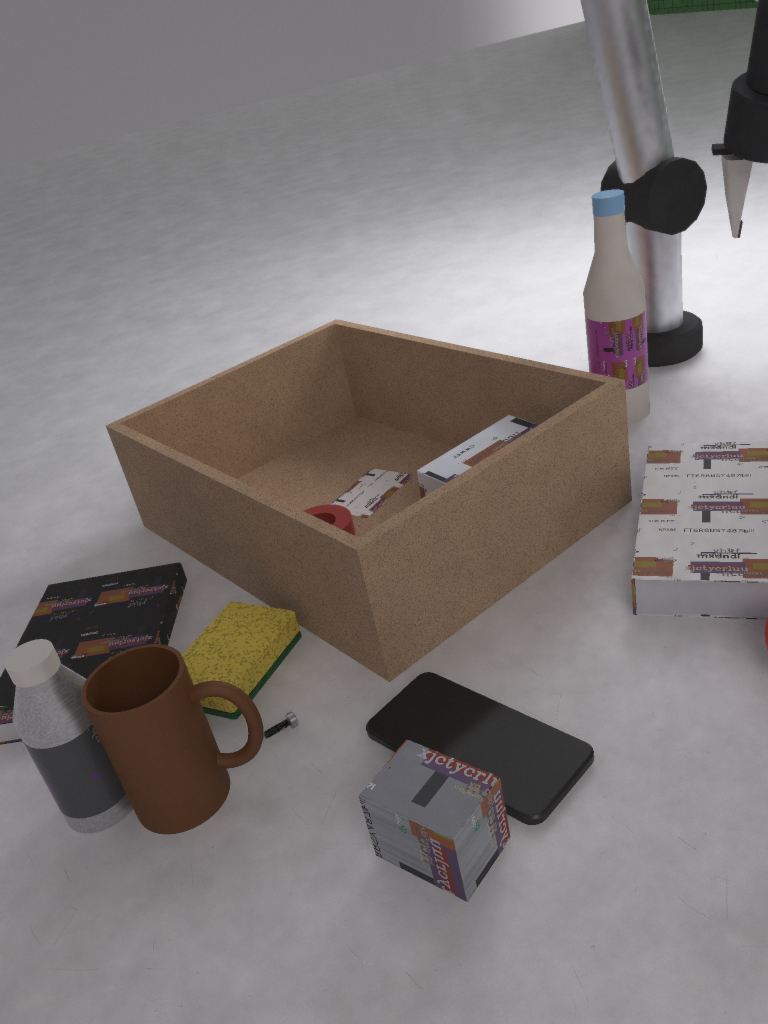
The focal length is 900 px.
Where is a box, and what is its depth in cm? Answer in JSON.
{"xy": [436, 818], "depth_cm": 49.1}
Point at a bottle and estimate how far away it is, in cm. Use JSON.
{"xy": [64, 739], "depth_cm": 56.1}
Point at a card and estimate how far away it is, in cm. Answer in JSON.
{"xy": [371, 491], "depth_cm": 92.1}
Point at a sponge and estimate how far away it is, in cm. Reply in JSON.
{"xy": [241, 651], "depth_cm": 69.4}
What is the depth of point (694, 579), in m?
0.65
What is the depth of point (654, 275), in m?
1.01
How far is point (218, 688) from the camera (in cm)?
56.4
